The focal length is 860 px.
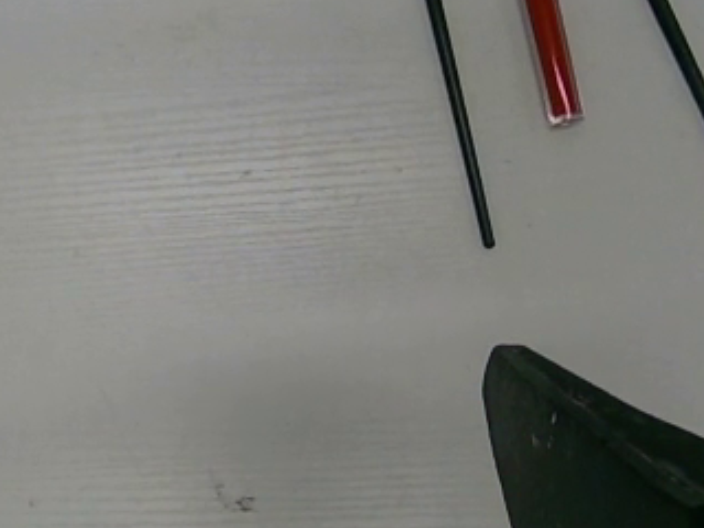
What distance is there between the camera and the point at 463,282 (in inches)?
13.44

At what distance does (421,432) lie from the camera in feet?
1.11

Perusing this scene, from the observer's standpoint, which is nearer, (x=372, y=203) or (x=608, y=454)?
(x=608, y=454)

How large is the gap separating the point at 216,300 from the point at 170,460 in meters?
0.07

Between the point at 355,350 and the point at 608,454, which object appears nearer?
the point at 608,454

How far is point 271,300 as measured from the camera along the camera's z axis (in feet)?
1.10

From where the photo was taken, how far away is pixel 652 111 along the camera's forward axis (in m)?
0.35

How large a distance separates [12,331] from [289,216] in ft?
0.39

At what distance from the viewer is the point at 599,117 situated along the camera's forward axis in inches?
13.64

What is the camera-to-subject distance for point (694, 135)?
1.144ft

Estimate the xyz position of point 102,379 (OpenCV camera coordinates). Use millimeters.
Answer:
(-98, 46, 331)

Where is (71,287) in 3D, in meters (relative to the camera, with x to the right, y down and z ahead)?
(-0.111, 0.009, 0.331)

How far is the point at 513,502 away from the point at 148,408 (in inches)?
8.71

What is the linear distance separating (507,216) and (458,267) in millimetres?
27

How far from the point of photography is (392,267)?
0.34m

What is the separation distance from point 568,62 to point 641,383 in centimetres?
12.7

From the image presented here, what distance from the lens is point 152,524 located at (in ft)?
1.09

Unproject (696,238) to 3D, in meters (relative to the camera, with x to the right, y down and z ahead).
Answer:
(0.133, -0.010, 0.348)

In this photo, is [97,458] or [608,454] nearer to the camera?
[608,454]

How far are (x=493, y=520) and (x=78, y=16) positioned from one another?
257mm

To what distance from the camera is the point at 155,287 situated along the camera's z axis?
0.33 metres
